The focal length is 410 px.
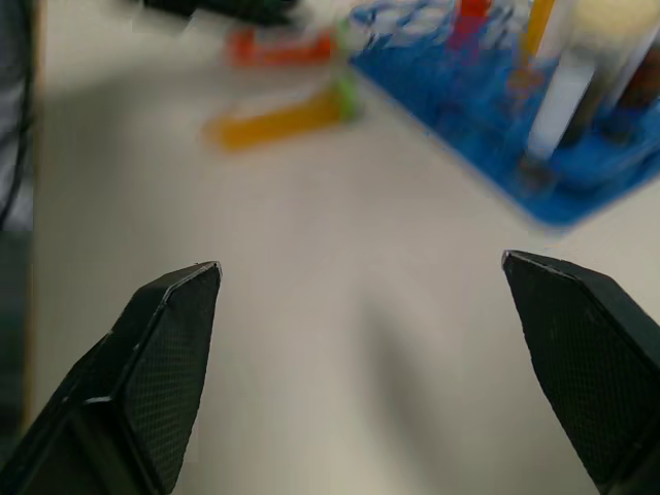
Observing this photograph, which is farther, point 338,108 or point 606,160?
point 338,108

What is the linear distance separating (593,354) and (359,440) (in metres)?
0.120

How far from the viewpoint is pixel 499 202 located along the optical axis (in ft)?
0.842

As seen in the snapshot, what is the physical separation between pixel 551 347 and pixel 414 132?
0.248 meters

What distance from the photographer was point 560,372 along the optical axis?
0.250 ft

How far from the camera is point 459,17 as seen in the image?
318mm

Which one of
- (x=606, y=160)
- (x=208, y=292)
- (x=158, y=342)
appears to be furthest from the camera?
(x=606, y=160)

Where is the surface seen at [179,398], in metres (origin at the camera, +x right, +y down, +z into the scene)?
(-0.026, 0.028, 0.072)

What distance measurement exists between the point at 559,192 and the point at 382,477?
195mm

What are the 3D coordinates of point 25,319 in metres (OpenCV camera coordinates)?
(-0.157, 0.040, 0.212)

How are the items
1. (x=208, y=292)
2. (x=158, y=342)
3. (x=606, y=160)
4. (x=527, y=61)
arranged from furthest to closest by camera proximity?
(x=527, y=61) → (x=606, y=160) → (x=208, y=292) → (x=158, y=342)

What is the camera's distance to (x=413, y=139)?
299 mm

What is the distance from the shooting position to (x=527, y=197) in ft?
0.827

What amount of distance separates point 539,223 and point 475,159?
6.2 centimetres

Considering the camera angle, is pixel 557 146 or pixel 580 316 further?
pixel 557 146

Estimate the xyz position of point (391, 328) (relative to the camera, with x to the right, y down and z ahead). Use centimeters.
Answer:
(3.2, 4.1, 19.7)

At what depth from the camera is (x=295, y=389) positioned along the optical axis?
181mm

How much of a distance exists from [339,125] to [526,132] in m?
0.132

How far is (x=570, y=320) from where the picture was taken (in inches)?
2.88

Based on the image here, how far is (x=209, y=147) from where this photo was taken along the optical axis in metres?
0.292

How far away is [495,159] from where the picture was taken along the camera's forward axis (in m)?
0.267

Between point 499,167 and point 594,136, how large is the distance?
0.054m

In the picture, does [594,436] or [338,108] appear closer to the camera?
[594,436]
